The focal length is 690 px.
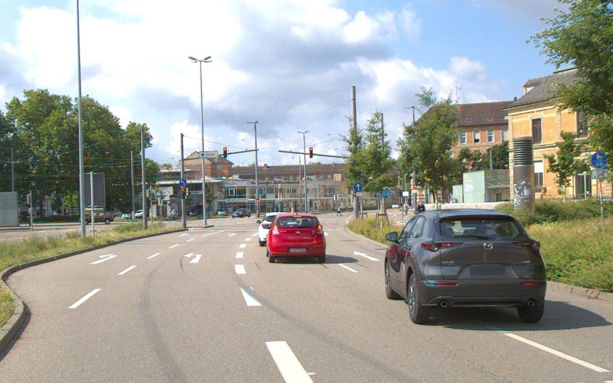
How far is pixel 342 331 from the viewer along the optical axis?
8819 millimetres

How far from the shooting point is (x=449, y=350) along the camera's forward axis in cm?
780

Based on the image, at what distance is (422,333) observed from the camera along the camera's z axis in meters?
8.73

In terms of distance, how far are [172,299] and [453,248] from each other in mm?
5496

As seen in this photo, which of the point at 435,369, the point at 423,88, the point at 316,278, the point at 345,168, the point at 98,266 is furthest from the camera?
the point at 345,168

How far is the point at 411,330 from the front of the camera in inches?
348

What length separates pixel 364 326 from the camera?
30.1 ft

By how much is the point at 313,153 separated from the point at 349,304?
44.1 meters

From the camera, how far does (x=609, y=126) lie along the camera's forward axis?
11.7m

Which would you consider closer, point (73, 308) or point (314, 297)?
point (73, 308)

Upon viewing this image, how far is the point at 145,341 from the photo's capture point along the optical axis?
8.15m

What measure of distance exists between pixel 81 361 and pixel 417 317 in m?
4.51

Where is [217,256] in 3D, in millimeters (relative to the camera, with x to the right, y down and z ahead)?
(-2999, 2119, 23131)

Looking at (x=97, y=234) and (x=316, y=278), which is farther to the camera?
(x=97, y=234)

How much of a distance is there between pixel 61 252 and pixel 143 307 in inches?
549

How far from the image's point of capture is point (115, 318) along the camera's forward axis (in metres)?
9.88

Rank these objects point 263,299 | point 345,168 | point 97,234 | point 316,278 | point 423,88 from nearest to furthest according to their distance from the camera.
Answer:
point 263,299 < point 316,278 < point 423,88 < point 97,234 < point 345,168

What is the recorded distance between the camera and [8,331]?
8.21 m

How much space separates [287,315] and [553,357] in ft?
13.5

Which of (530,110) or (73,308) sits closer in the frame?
(73,308)

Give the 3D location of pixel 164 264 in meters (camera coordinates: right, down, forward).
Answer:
(-4.20, 2.05, 20.21)

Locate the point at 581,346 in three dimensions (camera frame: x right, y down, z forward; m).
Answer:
(3.15, 1.69, 7.87)

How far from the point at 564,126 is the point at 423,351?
6587 cm
